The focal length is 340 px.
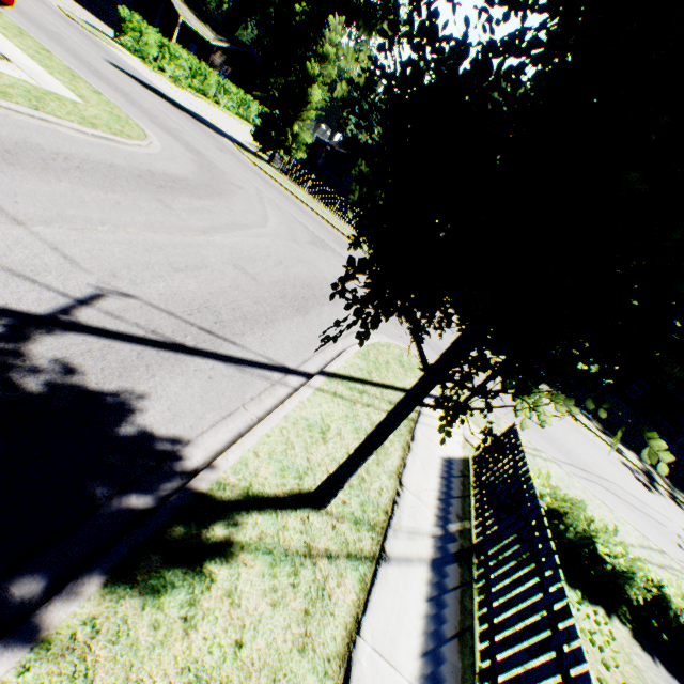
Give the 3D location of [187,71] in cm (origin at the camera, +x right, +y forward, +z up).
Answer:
(-1362, 3017, 2390)

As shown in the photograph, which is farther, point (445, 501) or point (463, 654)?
point (445, 501)

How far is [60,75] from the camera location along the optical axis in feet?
36.1

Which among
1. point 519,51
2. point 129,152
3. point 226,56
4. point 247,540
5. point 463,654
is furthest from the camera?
point 226,56

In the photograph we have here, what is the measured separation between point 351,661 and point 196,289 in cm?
565

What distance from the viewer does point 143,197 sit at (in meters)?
7.92

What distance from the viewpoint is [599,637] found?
5.33 metres

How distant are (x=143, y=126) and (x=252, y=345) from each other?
38.5ft

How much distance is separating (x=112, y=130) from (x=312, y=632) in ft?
41.7

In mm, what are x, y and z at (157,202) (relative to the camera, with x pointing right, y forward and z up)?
(-4384, 8133, 3317)

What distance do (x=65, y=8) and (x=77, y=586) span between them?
37715 millimetres

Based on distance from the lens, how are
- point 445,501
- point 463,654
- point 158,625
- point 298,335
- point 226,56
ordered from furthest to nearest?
1. point 226,56
2. point 298,335
3. point 445,501
4. point 463,654
5. point 158,625

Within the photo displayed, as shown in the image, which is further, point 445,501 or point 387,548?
point 445,501

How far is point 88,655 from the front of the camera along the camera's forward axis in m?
2.12

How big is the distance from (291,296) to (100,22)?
133ft

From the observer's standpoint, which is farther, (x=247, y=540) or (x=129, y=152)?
(x=129, y=152)

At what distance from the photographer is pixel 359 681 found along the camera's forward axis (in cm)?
288

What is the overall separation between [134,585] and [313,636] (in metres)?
1.54

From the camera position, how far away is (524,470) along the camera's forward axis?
5.43 meters

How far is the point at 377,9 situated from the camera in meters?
45.2

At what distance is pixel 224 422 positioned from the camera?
4.29 m

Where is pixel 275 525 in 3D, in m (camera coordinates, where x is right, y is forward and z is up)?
(-0.68, 3.50, -1.87)

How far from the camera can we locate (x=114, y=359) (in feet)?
13.2
